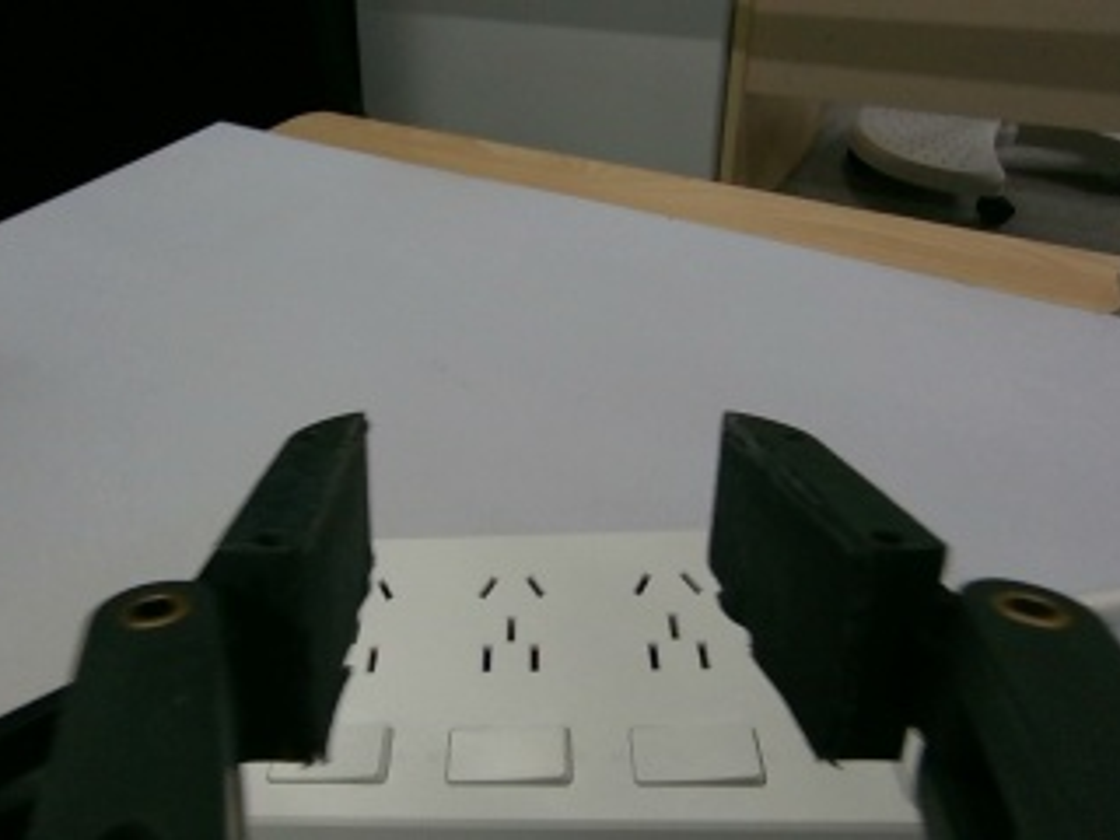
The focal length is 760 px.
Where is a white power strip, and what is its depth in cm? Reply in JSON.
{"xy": [565, 708], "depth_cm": 18.9}
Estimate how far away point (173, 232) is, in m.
0.482
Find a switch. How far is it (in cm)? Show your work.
Location: (684, 754)
Edge pixels: (635, 756), (757, 756)
Apparent size = 757 - 635 = 122 px
Actual size: about 2.8 cm
Distance from the camera = focal length * actual size / apparent size = 760 * 2.8 / 122 = 17.4 cm
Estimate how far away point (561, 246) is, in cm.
41.5
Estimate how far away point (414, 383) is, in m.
0.336
